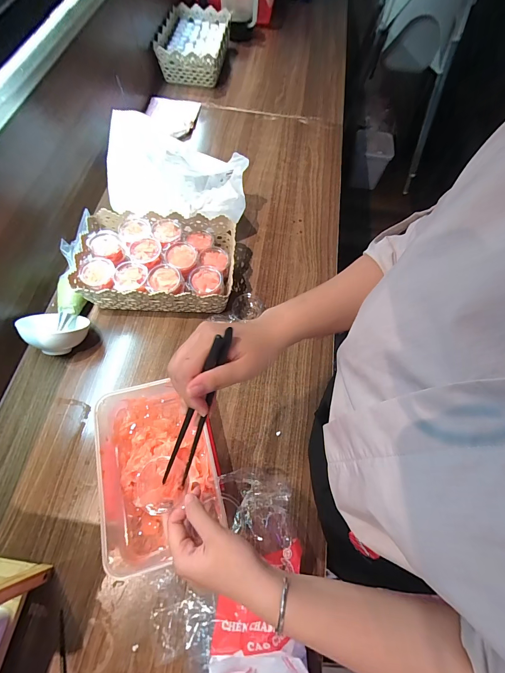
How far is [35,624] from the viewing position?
16.27 inches

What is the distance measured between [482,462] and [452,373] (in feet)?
0.170

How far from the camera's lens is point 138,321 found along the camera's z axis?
0.629 m

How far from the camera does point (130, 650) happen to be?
39.7 centimetres

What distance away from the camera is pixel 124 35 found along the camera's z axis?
79.8cm

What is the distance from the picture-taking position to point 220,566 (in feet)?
0.931

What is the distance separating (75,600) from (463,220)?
64.3 centimetres

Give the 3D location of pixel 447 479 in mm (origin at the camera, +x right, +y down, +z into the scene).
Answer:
(114, 84, 171)

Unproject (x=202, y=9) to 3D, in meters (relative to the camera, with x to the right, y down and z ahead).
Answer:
(-0.154, -1.008, 0.991)

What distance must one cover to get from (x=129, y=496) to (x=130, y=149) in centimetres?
69.8

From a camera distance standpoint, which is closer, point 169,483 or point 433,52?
point 169,483

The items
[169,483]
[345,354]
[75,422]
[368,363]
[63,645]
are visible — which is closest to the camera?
[368,363]

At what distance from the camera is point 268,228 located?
751 mm

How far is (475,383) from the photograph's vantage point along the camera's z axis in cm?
16.7

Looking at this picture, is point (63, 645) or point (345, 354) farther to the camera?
point (63, 645)

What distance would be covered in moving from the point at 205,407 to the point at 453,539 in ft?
0.659

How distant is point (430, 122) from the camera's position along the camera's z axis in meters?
1.821

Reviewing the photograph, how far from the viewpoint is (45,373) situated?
564mm

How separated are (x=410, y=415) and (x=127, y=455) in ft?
1.479

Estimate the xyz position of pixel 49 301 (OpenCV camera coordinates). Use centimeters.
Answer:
(-41.2, -7.0, 62.5)

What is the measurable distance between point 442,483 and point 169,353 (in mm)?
507

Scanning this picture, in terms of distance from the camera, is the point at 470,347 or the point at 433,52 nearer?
the point at 470,347

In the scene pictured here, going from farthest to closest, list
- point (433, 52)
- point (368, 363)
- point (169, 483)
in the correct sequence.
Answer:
point (433, 52) > point (169, 483) > point (368, 363)
